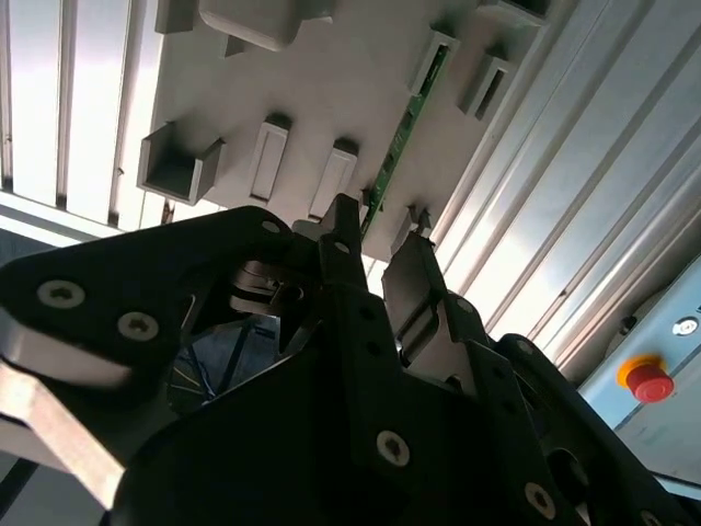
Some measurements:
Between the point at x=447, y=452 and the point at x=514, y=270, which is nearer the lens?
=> point at x=447, y=452
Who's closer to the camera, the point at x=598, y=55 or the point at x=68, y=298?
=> point at x=68, y=298
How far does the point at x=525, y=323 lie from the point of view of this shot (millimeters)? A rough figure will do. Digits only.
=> 372
